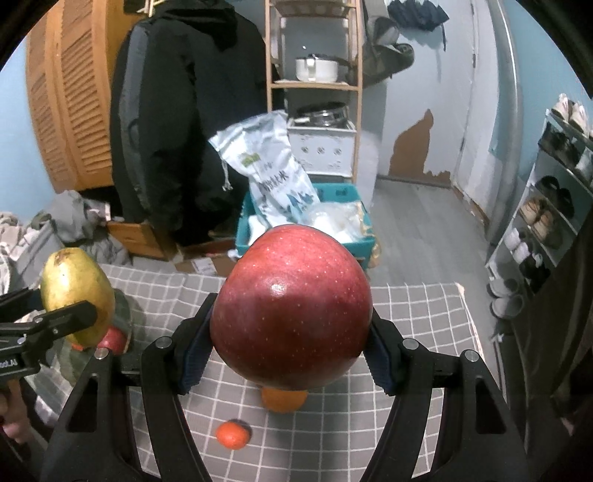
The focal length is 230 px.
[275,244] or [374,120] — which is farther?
[374,120]

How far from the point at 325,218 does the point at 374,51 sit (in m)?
0.587

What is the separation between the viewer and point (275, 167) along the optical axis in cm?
60.7

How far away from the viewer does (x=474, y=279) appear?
83.0 centimetres

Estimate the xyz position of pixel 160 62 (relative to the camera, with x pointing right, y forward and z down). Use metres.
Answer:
(-0.333, 0.397, -0.467)

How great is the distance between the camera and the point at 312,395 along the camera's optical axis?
0.287 meters

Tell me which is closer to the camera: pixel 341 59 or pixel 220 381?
pixel 220 381

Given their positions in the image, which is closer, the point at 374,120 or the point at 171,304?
the point at 171,304

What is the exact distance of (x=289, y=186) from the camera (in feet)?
2.074

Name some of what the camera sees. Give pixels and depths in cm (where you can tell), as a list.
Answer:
- shoe rack [548,207]
- pear [75,292]
- red apple [292,307]: 6.6 cm
- small mandarin [233,434]

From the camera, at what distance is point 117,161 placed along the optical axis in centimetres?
55.9

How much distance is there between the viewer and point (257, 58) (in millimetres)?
632

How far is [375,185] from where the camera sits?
1.482 meters

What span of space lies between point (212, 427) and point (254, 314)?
32.0cm

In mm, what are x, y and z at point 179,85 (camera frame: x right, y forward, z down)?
(-278, 447, -400)

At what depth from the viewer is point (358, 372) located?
308 millimetres

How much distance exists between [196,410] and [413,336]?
0.381 m

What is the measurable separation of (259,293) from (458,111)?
5.989 feet
